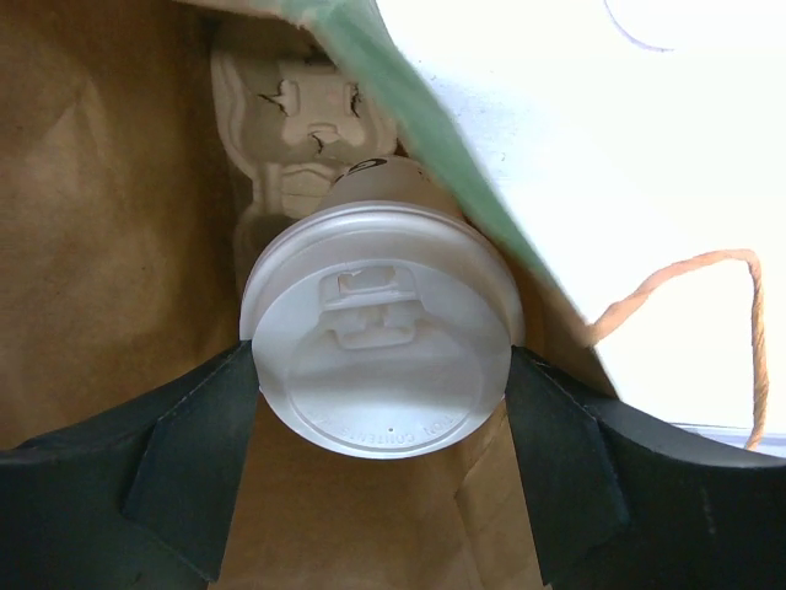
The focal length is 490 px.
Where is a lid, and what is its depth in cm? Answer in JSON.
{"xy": [381, 314], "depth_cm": 13.2}
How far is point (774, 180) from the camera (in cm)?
34.6
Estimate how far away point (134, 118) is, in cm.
21.6
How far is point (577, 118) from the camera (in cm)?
32.6
